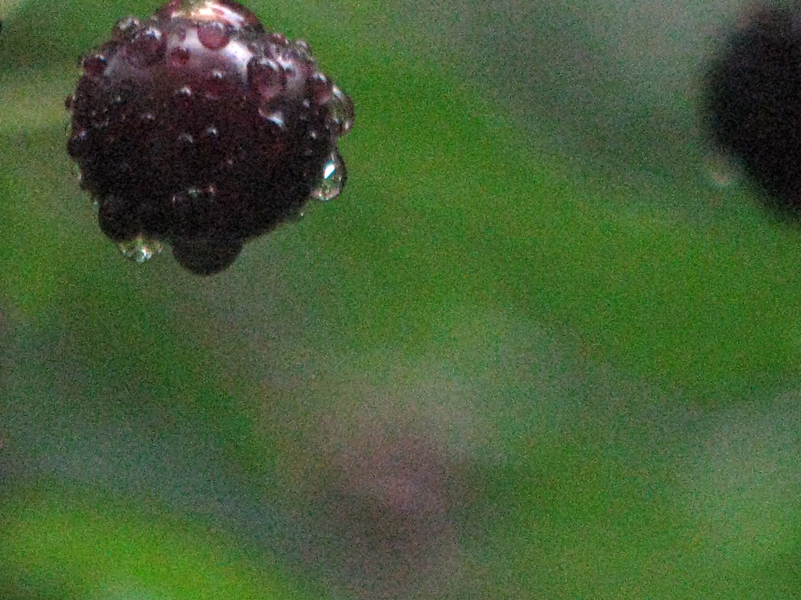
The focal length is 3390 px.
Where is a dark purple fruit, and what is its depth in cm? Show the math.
Pixel: (205, 131)
Edge pixels: (73, 128), (345, 131)
Size in pixels = sqrt((345 - 73)^2 + (131 - 128)^2) = 272 px
Physical size ≈ 1.9 cm
Depth = focal length * physical size / size in pixels = 3390 * 1.9 / 272 = 23.7 cm
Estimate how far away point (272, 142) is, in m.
0.23
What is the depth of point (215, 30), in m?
0.23
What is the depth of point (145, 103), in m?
0.23
